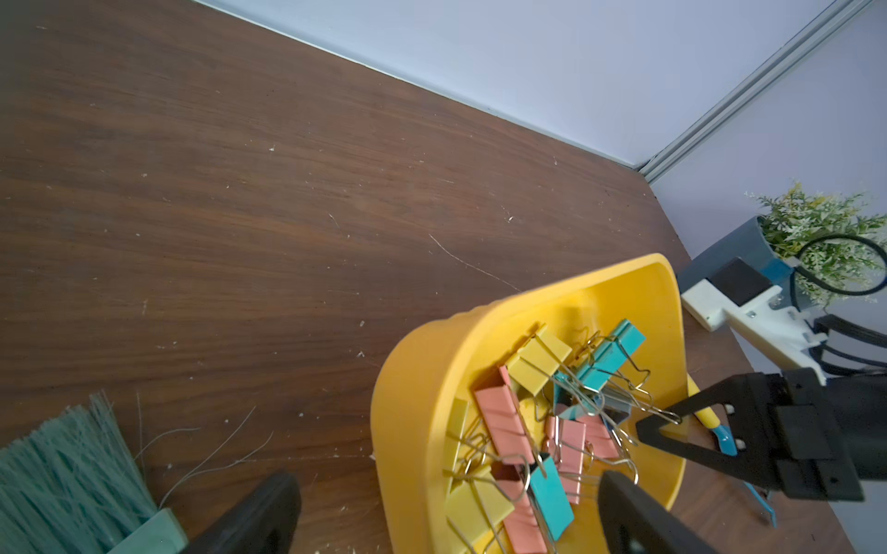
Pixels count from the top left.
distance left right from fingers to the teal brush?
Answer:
Left: 6.5 inches.
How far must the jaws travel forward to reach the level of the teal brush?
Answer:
1.1 inches.
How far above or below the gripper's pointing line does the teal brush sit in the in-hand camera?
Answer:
Down: 1.9 inches.
